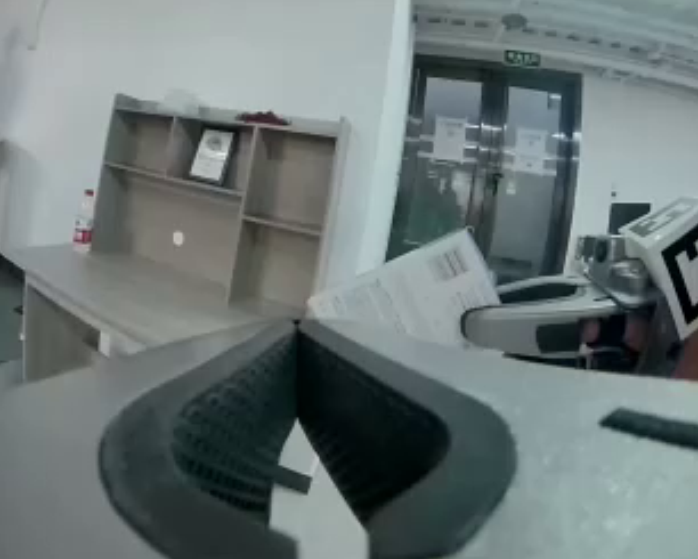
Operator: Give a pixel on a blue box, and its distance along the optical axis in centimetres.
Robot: I don't see a blue box.
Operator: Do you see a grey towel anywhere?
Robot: No.
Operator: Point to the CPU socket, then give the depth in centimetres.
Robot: I can't find the CPU socket in this picture.
Operator: Of the two, the surface at 7,69 and the surface at 270,42, which one is farther back? Tell me briefly.
Robot: the surface at 7,69
Operator: Would you say the surface at 163,165 lies more than 40 centimeters from where the camera is?
Robot: Yes.
Operator: Give the pixel coordinates of a bottle.
Robot: 85,224
